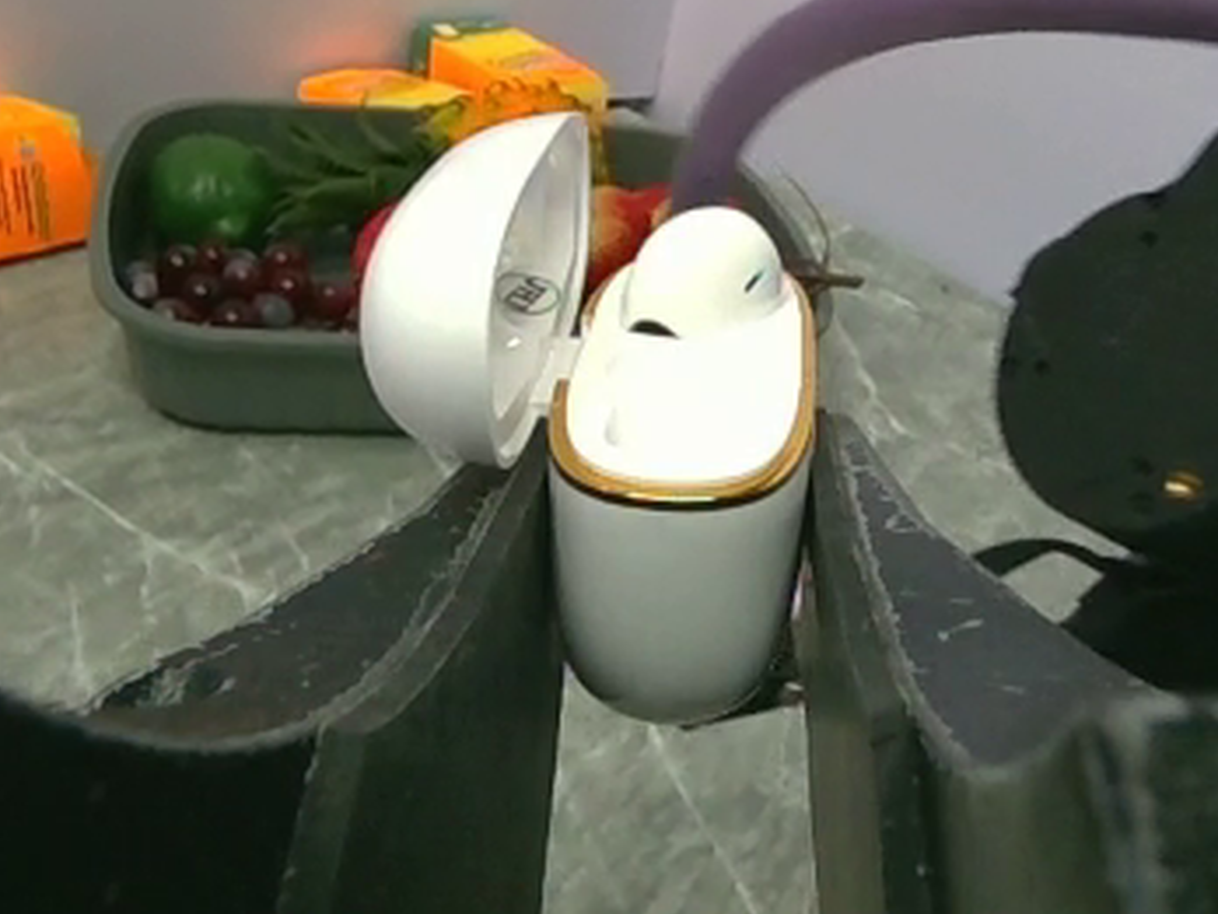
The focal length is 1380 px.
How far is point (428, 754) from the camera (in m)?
0.080
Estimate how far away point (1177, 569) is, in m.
0.208
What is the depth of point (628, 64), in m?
1.062
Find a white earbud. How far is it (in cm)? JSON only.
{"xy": [705, 274], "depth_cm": 13.1}
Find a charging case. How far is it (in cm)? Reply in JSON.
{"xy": [680, 439], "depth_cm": 11.4}
